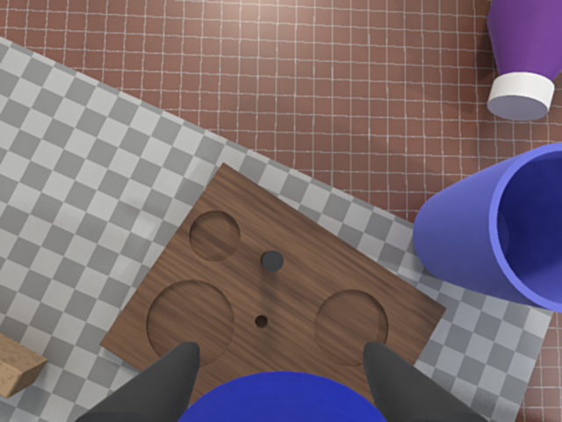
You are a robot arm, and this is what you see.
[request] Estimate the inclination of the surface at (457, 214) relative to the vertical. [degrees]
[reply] 2
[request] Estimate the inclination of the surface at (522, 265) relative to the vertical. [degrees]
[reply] 4
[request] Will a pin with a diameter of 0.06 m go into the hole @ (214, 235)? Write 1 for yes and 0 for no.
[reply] 0
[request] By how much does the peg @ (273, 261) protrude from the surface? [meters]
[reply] 0.05
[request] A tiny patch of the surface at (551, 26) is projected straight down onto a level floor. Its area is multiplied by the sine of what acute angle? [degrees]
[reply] 63
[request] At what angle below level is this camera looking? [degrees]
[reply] 83
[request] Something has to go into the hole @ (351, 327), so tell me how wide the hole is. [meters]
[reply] 0.04
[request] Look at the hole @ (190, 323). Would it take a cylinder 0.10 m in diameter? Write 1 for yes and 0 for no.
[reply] 0
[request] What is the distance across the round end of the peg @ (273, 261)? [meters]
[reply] 0.01
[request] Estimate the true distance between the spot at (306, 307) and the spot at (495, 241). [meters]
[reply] 0.11
